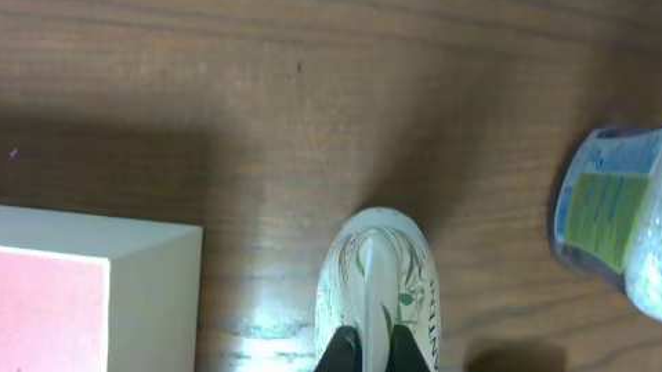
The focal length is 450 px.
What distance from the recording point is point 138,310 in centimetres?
20.8

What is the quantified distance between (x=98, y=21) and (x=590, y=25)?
0.284 metres

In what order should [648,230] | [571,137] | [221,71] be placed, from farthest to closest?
1. [221,71]
2. [571,137]
3. [648,230]

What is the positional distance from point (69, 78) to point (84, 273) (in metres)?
0.118

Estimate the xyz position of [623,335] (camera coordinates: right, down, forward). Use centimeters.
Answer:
(17.3, 8.8, 24.7)

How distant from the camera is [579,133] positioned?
0.804 ft

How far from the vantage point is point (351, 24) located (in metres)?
0.259

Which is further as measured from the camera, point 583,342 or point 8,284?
point 8,284

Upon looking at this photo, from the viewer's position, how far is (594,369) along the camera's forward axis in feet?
0.821

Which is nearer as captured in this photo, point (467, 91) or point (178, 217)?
point (467, 91)

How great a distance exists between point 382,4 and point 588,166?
142 millimetres

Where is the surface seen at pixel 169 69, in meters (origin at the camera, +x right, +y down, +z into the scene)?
(-0.094, -0.068, 0.274)

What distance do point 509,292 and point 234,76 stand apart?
0.674ft

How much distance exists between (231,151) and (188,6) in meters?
0.087

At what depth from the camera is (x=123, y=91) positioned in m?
0.278

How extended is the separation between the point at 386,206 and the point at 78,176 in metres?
0.188

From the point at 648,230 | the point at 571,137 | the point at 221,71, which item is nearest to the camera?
the point at 648,230

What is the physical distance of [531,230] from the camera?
251mm

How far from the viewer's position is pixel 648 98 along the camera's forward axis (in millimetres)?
239

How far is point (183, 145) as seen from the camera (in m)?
0.276

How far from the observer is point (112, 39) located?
27.7cm

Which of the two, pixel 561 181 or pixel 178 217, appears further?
pixel 178 217

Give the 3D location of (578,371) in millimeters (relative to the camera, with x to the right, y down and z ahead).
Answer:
(148, 111, 252)
